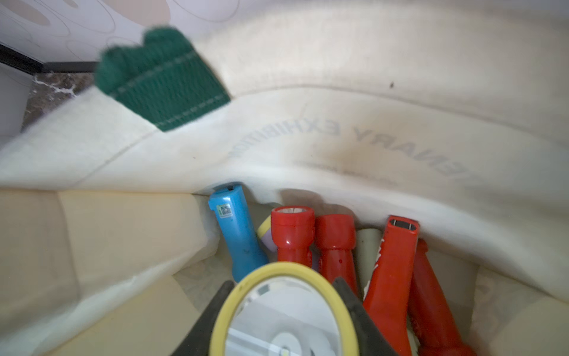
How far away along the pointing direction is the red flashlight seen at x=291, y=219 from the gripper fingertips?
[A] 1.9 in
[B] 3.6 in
B
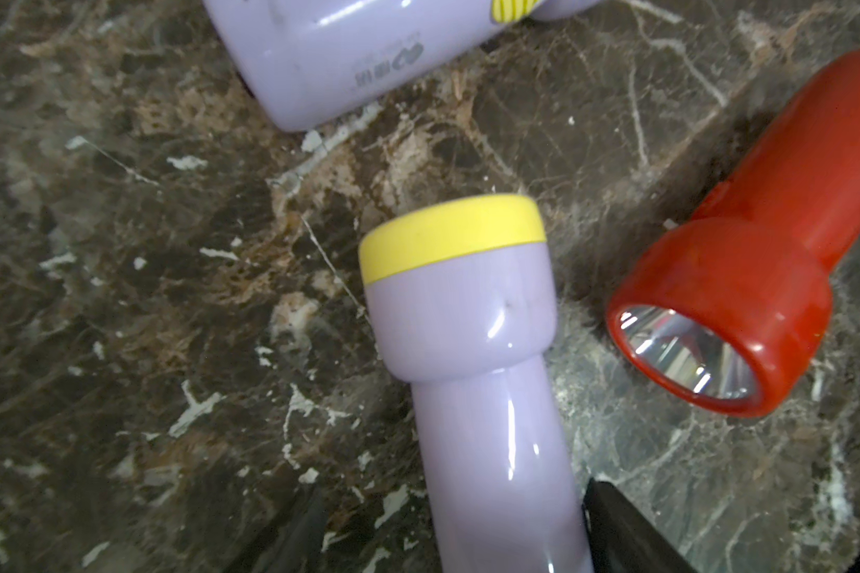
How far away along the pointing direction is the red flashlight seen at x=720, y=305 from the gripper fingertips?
0.4 in
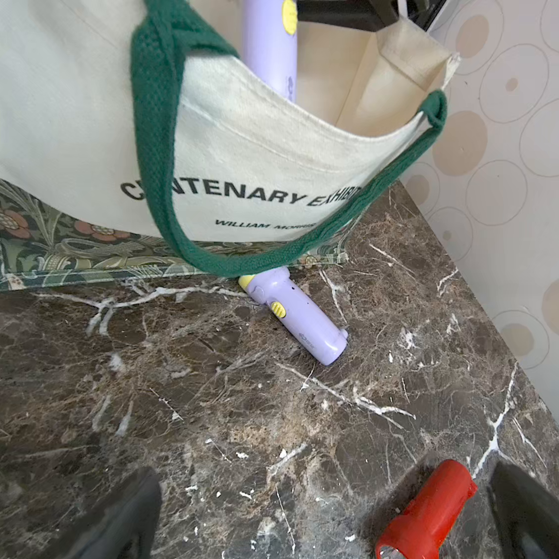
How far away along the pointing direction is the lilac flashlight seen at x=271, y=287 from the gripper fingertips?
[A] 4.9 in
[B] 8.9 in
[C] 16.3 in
B
